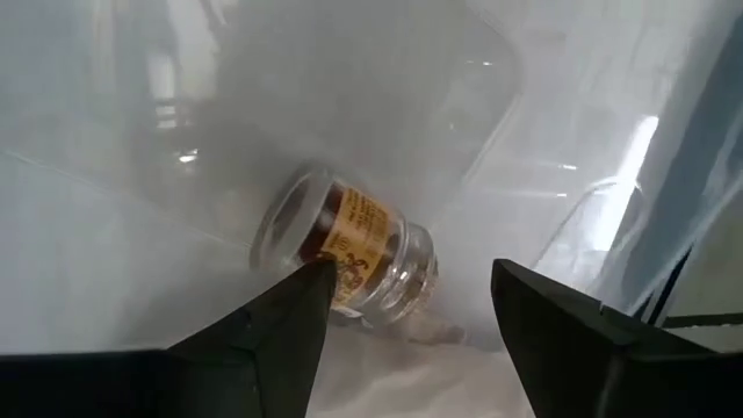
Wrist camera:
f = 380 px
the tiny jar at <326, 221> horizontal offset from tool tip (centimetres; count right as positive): -2.6
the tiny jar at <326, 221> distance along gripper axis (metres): 0.007
